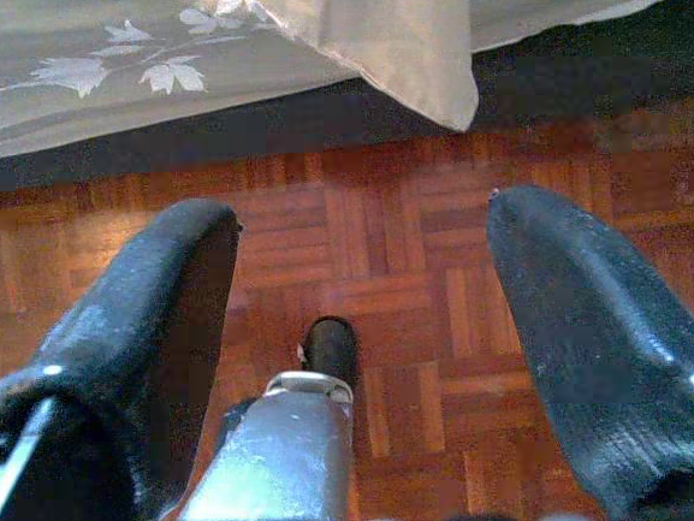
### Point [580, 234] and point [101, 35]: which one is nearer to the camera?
point [580, 234]

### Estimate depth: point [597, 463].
6.5 cm

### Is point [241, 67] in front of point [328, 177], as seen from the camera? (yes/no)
yes

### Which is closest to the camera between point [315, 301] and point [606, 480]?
point [606, 480]

